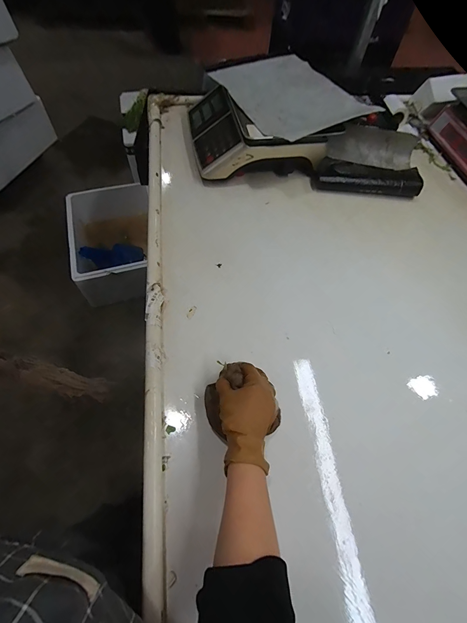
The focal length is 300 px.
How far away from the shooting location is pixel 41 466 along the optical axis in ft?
3.704

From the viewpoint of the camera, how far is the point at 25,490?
1074mm

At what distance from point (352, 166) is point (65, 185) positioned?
1833 millimetres

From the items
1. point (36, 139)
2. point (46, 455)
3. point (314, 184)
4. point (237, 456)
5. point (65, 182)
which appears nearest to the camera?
point (237, 456)

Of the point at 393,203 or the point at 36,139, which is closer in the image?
the point at 393,203

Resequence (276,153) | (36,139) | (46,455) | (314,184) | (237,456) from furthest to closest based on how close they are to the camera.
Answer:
(36,139)
(46,455)
(314,184)
(276,153)
(237,456)

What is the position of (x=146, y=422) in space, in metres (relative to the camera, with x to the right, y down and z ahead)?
(-0.127, 0.163, 0.440)

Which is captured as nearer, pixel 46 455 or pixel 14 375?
pixel 14 375

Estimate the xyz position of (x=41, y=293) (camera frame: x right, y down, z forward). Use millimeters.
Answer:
(-970, -89, 1513)

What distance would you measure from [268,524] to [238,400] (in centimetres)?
14.0

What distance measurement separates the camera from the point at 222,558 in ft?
0.960

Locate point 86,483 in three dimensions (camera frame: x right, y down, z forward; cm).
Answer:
(-53.7, 62.7, 109.3)

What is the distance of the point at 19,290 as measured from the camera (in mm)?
1508

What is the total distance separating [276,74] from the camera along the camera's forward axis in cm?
75.6

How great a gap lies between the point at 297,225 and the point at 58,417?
1.188 m

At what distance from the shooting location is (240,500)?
32.6cm

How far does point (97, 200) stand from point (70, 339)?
724mm

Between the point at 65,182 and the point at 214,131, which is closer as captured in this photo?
the point at 214,131

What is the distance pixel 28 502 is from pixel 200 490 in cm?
100.1

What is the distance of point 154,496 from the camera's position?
0.398m

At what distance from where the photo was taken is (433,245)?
0.689m

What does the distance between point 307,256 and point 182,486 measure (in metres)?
0.546

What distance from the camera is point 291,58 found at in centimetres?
79.2
